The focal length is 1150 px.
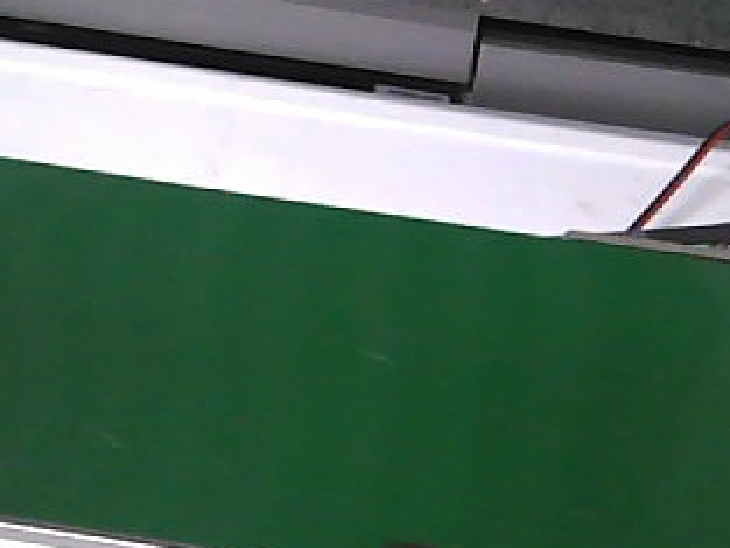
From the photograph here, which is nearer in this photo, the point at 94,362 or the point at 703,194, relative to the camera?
the point at 94,362

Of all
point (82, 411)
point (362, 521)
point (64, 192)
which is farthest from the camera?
point (64, 192)

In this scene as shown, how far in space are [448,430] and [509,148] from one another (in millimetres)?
251

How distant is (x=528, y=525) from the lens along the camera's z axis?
0.30 metres

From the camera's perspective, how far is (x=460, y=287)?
0.37m

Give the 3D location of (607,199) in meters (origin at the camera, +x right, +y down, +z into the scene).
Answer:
(0.111, -0.034, 0.526)

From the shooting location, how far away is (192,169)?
521 millimetres

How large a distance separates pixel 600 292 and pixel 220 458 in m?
0.14

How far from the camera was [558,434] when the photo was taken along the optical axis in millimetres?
329

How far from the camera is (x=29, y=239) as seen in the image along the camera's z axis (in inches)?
14.71

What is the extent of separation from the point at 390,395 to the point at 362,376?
11mm

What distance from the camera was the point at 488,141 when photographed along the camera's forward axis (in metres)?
0.55

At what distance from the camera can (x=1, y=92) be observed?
0.56m

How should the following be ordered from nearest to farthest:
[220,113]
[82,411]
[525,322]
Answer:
[82,411], [525,322], [220,113]

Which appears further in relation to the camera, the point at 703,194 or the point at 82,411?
the point at 703,194

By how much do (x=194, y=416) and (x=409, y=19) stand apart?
0.29 meters

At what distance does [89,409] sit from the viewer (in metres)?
0.32

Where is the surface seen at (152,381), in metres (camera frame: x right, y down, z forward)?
(-0.062, 0.031, 0.333)

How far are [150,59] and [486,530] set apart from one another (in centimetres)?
37.6

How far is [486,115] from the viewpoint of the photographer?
0.57 metres

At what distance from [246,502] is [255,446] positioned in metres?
0.02

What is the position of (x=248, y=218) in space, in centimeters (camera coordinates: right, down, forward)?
(-4.0, -1.9, 39.0)

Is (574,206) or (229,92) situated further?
(229,92)
